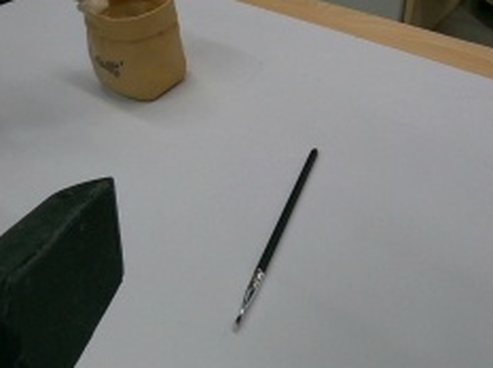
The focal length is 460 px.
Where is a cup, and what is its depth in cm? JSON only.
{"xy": [136, 51], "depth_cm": 36.8}
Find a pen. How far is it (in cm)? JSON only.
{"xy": [257, 278], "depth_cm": 26.3}
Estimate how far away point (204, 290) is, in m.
0.261
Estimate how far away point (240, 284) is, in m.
0.263
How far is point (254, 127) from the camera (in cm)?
37.0
